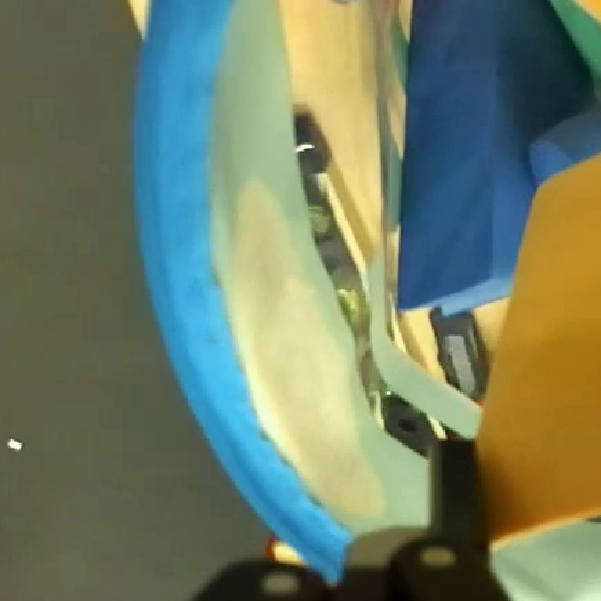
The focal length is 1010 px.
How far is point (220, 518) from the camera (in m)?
2.38
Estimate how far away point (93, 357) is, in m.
2.07
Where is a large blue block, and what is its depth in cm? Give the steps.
Location: (495, 67)
Edges: (406, 105), (570, 114)
Span in the image = √((570 - 406)² + (114 - 105)²) = 164 px
Actual span ≈ 4.8 cm
Depth = focal length × actual span / span in the image = 1010 × 4.8 / 164 = 29.6 cm
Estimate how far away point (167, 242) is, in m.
0.16
